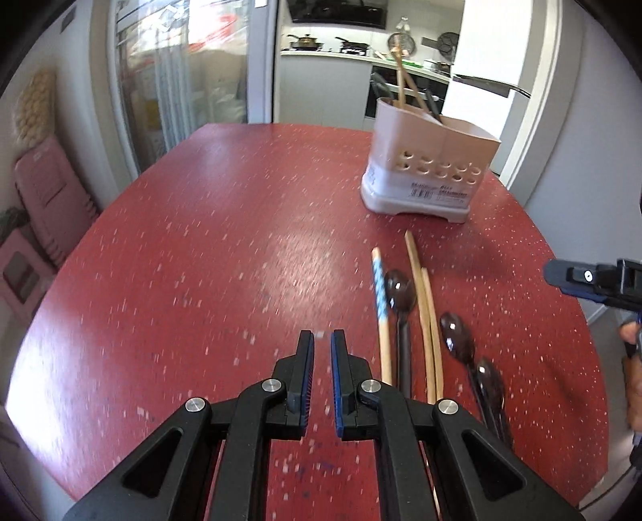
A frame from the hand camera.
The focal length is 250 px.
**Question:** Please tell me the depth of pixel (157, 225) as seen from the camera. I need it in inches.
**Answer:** 10.0

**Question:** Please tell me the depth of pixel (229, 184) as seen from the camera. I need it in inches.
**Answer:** 12.4

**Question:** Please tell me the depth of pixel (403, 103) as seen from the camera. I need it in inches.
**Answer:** 9.4

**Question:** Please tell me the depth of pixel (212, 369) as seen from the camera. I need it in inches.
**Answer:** 6.2

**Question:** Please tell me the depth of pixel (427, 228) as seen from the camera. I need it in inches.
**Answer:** 11.3

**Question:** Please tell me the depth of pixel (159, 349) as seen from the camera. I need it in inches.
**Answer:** 6.3

